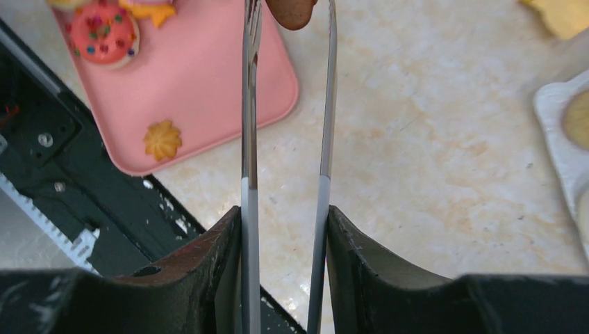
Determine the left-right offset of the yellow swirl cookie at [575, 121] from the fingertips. 28.4 centimeters to the right
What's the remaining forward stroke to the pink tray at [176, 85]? approx. 20.4 centimeters
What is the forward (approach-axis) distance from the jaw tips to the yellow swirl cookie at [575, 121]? approx. 14.6 centimeters
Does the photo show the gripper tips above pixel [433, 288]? yes
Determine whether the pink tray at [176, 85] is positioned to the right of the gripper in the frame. no
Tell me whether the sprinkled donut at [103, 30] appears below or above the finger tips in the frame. above
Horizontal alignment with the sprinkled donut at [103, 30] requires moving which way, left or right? left
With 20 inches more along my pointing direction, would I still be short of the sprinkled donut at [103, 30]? no
